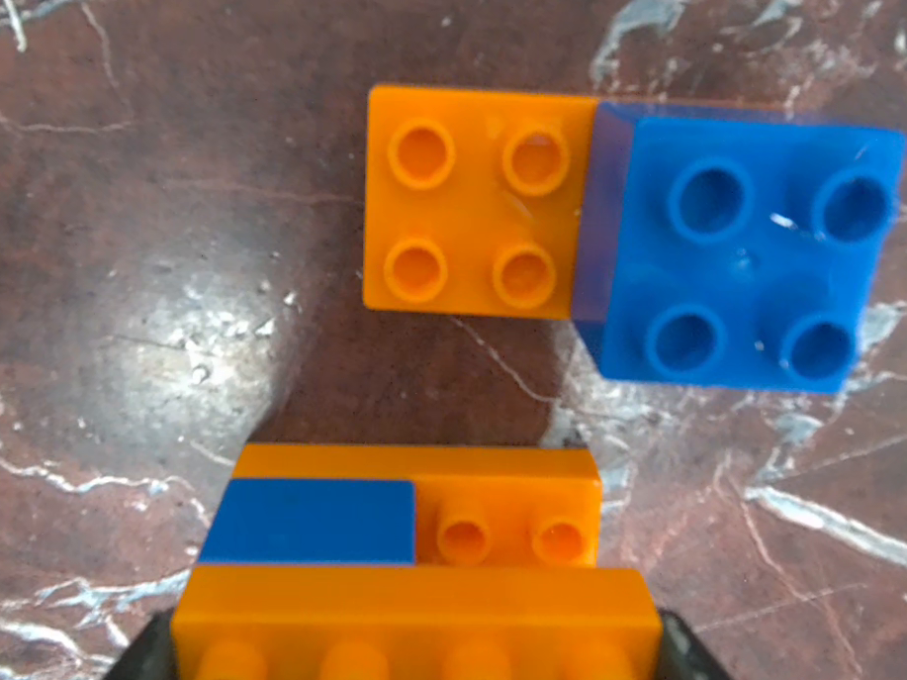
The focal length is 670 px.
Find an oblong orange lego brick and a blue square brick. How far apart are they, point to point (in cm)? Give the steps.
Oblong orange lego brick: at (508, 502), depth ≈ 11.1 cm
Blue square brick: at (739, 209), depth ≈ 7.5 cm
Gap in the image plane ≈ 4.7 cm
Depth gap = 11.1 − 7.5 = 3.6 cm
Straight-line distance = √(gap in the image plane² + depth gap²) = √(4.7² + 3.6²) = 5.9 cm
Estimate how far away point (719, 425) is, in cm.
12.1
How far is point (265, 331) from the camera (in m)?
0.12
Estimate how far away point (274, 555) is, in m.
0.10
